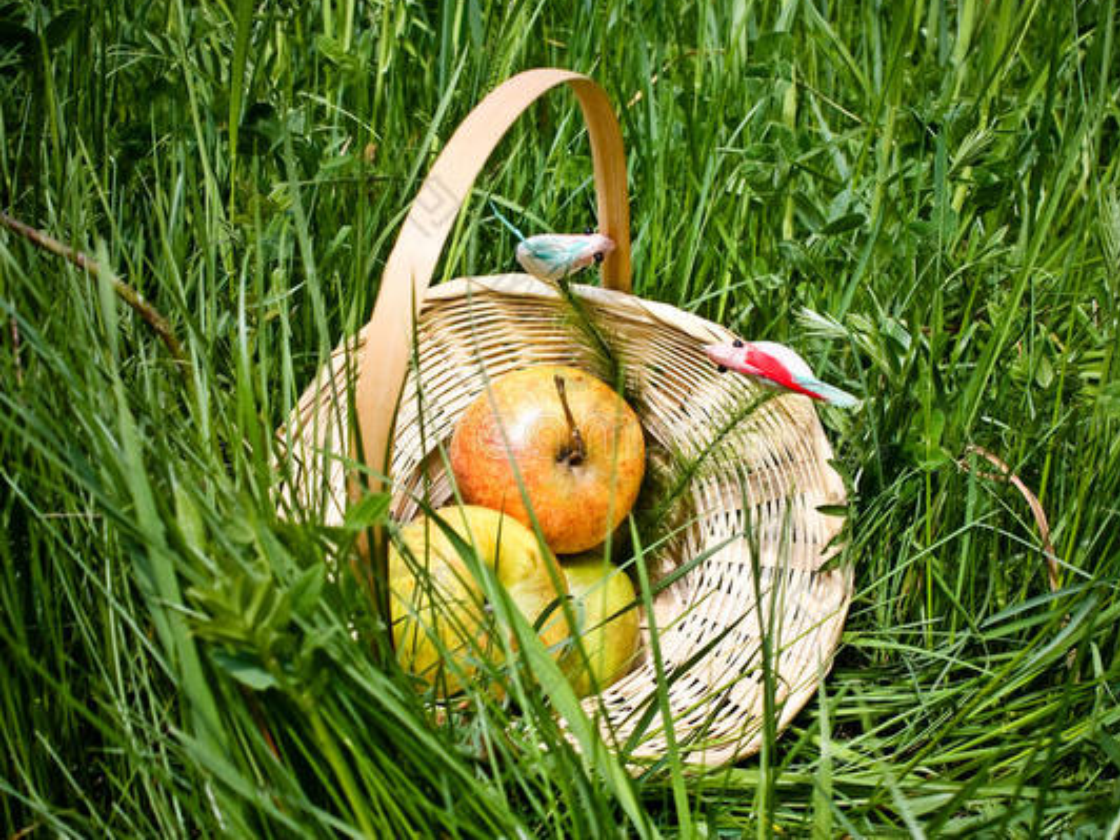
What is the depth value of the apple stem? (Unit: centimeters) No need to be exact. Don't use digits.
Answer: Seventy centimetres
How far apart are the green apple at pixel <460, 594> and the apple stem at pixel <575, 434> in real space, point to point? (Unit: centimeters) No need to be exact. Don't use digits.
Answer: Ten centimetres
Distance of the green apple at pixel <460, 594> from the lens? (Unit: centimeters) No need to be exact. Don't use digits.
Answer: Sixty-four centimetres
Find the depth of the red apple at pixel <552, 453>. (Unit: centimeters) No need to be exact. Don't use digits.
Answer: Seventy centimetres
Guess how far the surface at <238, 137> is from the lens. (Unit: centimeters) No need to be exact. Don't use digits.
Answer: Seventy centimetres
From where the camera stands, is the surface at <1089, 466> or the surface at <771, 100> closer?
Answer: The surface at <1089, 466>
